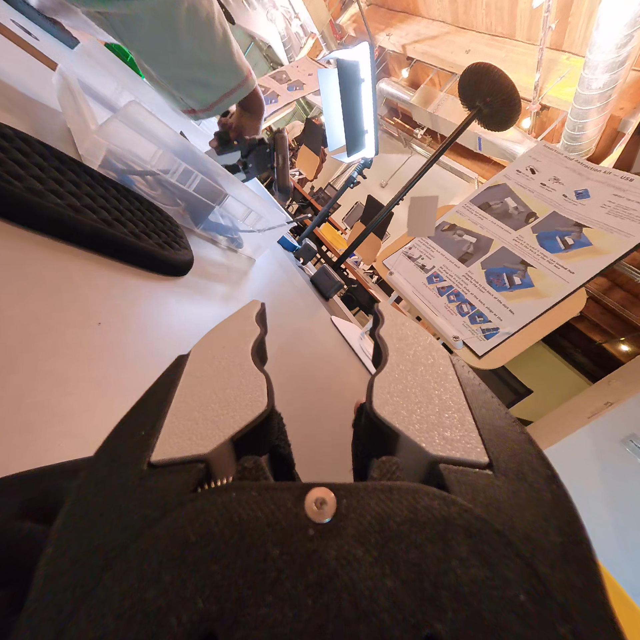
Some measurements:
Question: Where along the depth axis is the spot at pixel (14, 342), counting from the camera? Roughly is fine.
Answer: about 0.14 m

Question: What is the distance between the camera and the spot at pixel (612, 122)? Roughly is fine.
Answer: about 2.39 m

Question: Nearer to camera: the spot at pixel (601, 120), or the spot at pixel (71, 392)?
Answer: the spot at pixel (71, 392)

Question: Depth of the spot at pixel (159, 438) from the viewer? Roughly is fine.
Answer: about 0.06 m

Question: What's the camera's distance to the spot at pixel (626, 339)? Roughly is fine.
Answer: about 4.96 m

Question: Less than 0.28 m from the camera: is that where the spot at pixel (224, 243) is? Answer yes or no.
Answer: no

